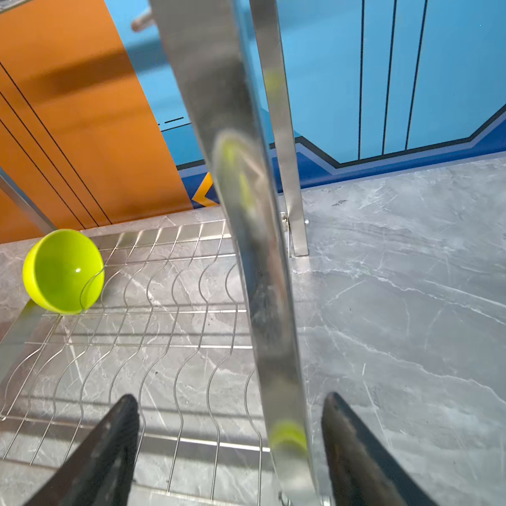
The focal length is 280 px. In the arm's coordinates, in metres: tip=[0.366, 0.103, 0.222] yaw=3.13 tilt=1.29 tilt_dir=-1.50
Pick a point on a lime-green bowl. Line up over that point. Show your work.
Lime-green bowl: at (62, 270)
Where the gripper would land: (302, 505)
Offset right in the picture ≈ -0.297 m
Offset up in the picture ≈ 0.246 m
Picture right, in the arm's axes = (cos(yaw), sin(yaw)) = (cos(3.13), sin(3.13)) = (-1.000, 0.012)
Picture up, in the arm's axes = (-sin(yaw), cos(yaw)) = (-0.012, -1.000)
Move = offset right × picture right + offset up × picture up = -0.297 × (-1.000, 0.012) + 0.246 × (-0.012, -1.000) = (0.294, -0.250) m
Goal = tip + move = (0.366, 0.103) + (0.294, -0.250) = (0.660, -0.147) m
Distance to move = √(0.294² + (-0.250)²) = 0.386 m
Lined up before moving (within 0.02 m)? 0.386 ≥ 0.02, so no
